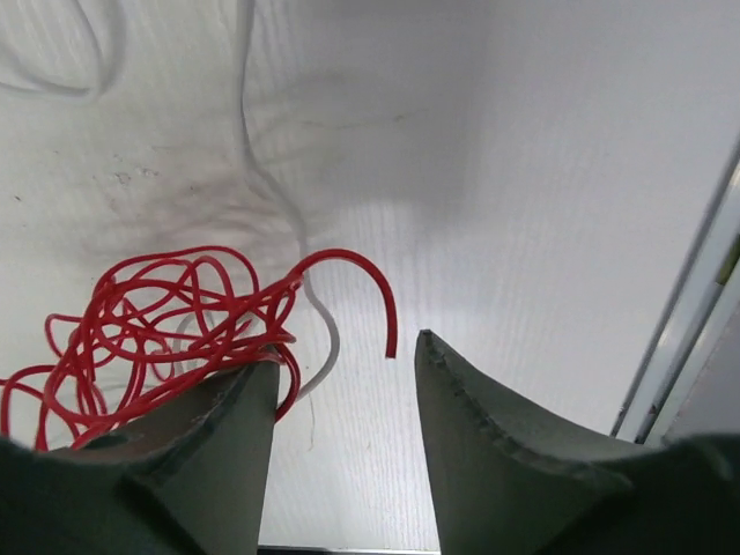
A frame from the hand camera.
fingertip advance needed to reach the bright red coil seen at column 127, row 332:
24 millimeters
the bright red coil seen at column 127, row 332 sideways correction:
left by 84 millimeters
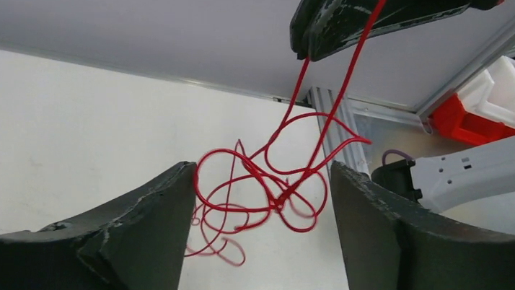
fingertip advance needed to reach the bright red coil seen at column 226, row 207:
127 millimeters
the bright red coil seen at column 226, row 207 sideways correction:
left by 57 millimeters
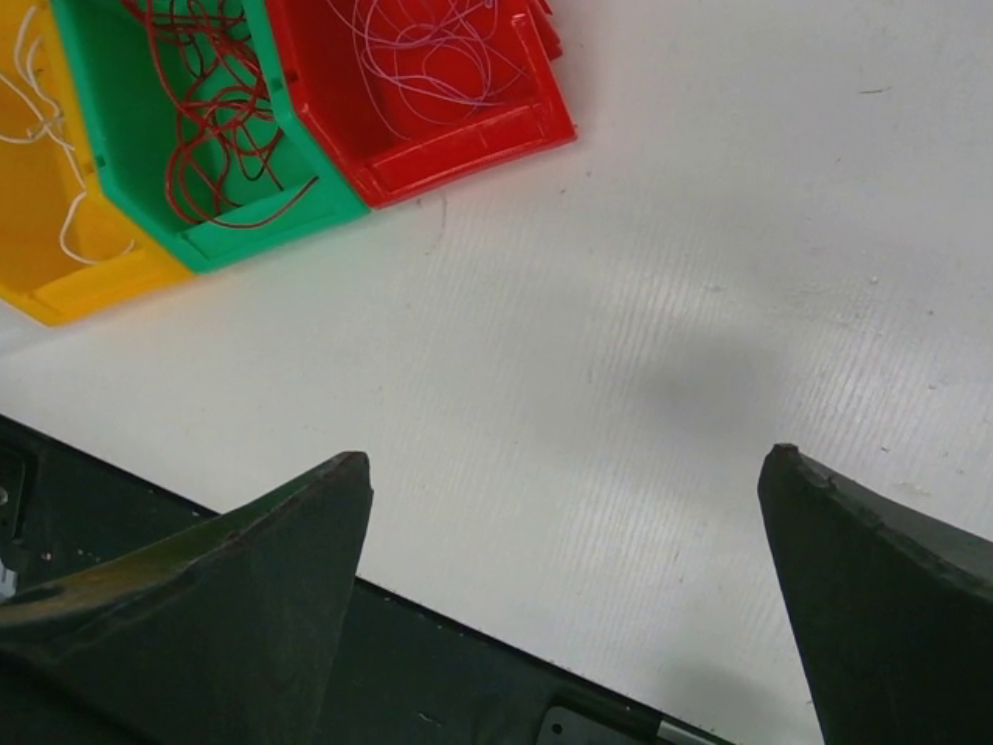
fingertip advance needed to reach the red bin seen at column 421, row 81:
280 millimeters
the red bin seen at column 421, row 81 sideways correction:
left by 82 millimeters
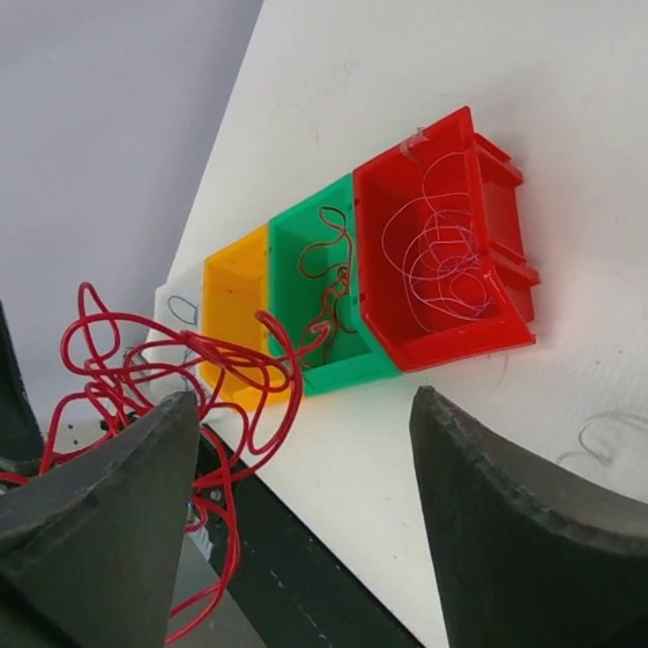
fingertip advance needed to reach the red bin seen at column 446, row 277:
274 millimeters
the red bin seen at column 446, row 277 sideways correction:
right by 118 millimeters
